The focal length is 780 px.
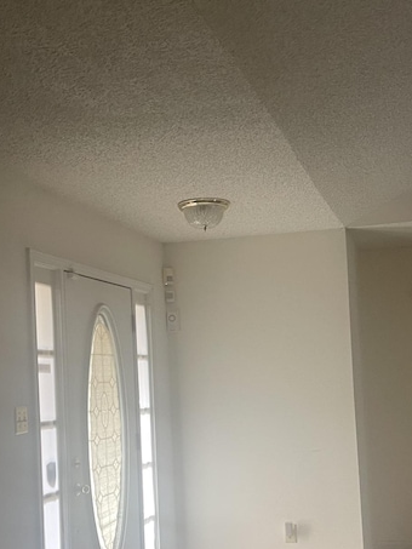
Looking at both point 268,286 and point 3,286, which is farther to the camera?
point 268,286

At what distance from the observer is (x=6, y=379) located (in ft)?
11.2

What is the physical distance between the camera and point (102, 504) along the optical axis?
164 inches

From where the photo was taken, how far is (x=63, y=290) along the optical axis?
396 cm

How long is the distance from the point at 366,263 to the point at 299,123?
2931 millimetres

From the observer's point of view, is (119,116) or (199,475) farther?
(199,475)

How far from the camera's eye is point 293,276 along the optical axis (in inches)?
208

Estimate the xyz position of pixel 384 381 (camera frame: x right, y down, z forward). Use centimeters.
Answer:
(138, 82, 588)

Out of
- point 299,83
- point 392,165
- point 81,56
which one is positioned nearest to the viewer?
point 81,56

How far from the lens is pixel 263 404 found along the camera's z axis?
5.23 metres

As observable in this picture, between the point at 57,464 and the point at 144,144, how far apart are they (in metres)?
1.58

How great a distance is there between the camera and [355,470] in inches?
196

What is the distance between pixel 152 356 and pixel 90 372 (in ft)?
3.20

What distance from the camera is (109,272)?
180 inches

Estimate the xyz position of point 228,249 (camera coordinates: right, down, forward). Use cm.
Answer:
(16, -17, 545)

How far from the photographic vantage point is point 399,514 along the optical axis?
576 cm

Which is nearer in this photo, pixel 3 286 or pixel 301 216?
pixel 3 286

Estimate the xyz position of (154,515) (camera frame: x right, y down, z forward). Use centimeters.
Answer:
(-33, 154, 493)

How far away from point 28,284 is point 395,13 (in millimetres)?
1964

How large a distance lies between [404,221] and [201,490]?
226 cm

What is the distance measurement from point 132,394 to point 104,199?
48.8 inches

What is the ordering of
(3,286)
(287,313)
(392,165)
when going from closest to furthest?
(3,286)
(392,165)
(287,313)

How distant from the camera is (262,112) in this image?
2.99 metres
